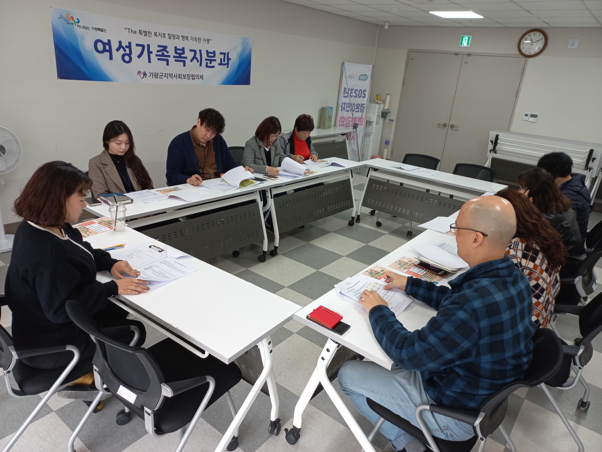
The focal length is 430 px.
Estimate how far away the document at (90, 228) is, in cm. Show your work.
Edge pixels: (79, 231), (112, 221)
True size across the view ~ 19.4 cm
Size in pixels = sqrt((112 - 79)**2 + (231 - 221)**2) = 34 px
Distance from the camera = focal length * true size / size in pixels = 430 * 19.4 / 34 = 245.4 cm
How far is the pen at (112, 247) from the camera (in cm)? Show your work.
Edge pixels: (102, 249), (125, 244)
True size across the view ~ 12.1 cm
Size in pixels = sqrt((125 - 102)**2 + (249 - 244)**2) = 24 px
Distance from the camera = focal length * true size / size in pixels = 430 * 12.1 / 24 = 216.8 cm
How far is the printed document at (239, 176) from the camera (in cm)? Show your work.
Edge pixels: (221, 177), (253, 175)
True size across the view ~ 27.1 cm
Size in pixels = sqrt((253 - 221)**2 + (177 - 175)**2) = 32 px
Distance from the camera = focal length * true size / size in pixels = 430 * 27.1 / 32 = 364.2 cm
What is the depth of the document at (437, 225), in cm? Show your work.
Edge pixels: (419, 226), (455, 219)
True size across the view ~ 25.4 cm
Size in pixels = sqrt((455 - 419)**2 + (226 - 219)**2) = 37 px
Distance from the camera = focal length * true size / size in pixels = 430 * 25.4 / 37 = 295.2 cm
